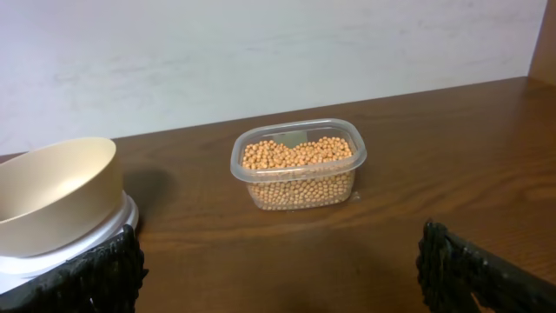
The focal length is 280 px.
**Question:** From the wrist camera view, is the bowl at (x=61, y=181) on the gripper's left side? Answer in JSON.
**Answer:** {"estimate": true}

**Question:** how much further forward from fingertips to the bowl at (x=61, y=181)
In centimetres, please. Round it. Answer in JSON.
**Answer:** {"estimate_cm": 25}

